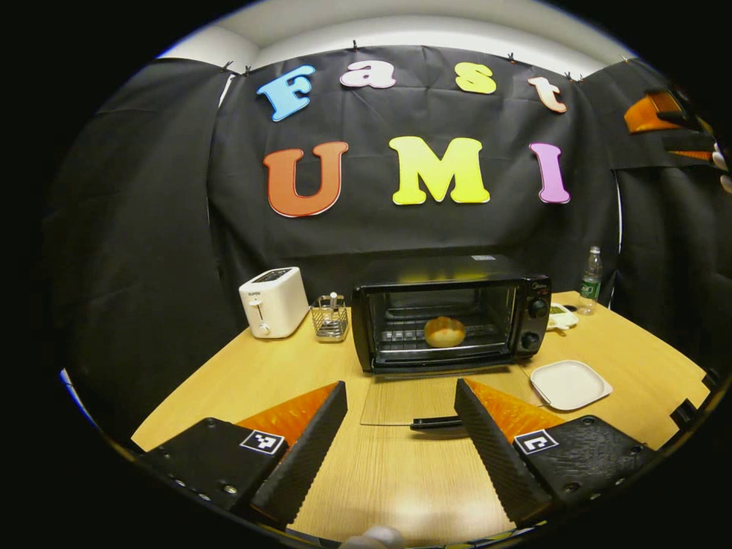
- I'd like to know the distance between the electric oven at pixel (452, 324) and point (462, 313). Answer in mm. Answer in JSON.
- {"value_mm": 161}
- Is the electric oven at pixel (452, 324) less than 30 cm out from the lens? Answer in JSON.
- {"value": false}
